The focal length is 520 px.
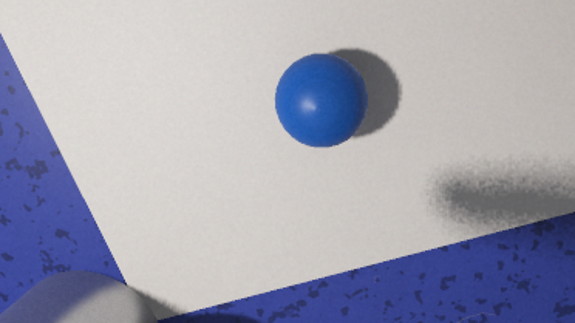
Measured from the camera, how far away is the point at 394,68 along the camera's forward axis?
9.36 inches

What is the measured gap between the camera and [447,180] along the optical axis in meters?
0.248

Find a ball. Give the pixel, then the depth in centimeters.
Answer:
[322,101], 20.6 centimeters

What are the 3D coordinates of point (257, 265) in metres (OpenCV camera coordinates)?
(-0.016, 0.055, 0.274)

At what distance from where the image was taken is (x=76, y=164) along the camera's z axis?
271 millimetres

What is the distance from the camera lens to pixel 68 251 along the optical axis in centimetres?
28.6

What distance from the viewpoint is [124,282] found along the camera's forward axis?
0.287 metres

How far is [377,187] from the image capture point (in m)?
0.254

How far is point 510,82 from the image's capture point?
0.762ft

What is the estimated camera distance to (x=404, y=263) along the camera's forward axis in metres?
0.263
